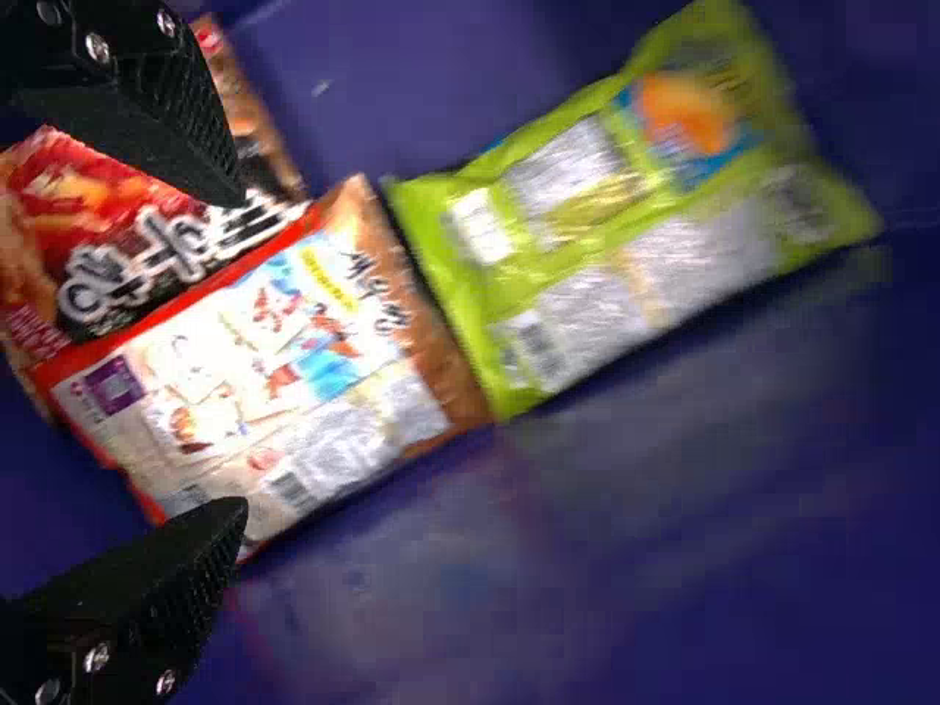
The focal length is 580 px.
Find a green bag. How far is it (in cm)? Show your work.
Position in the image: (673, 190)
Edge pixels: (437, 294), (794, 113)
Size in the image = sqrt((794 - 437)**2 + (294 - 113)**2) = 400 px
Actual size ~ 24.1 cm
Distance = focal length * actual size / size in the image = 580 * 24.1 / 400 = 34.9 cm
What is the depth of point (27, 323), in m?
0.33
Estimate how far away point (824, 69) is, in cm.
33.5
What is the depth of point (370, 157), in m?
0.37
